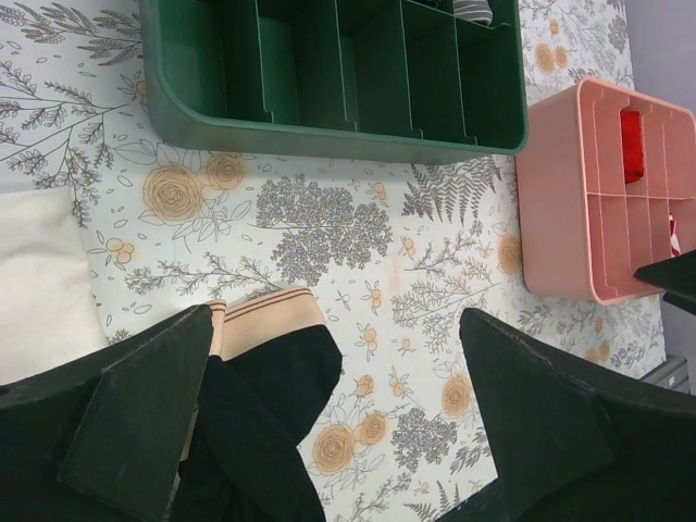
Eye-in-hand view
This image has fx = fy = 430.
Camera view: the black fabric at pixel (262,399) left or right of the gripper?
left
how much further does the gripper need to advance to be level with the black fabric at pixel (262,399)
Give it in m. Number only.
0.023
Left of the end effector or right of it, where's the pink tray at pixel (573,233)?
right
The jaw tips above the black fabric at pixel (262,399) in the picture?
yes
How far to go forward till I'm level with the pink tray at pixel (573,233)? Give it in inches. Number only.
8.6
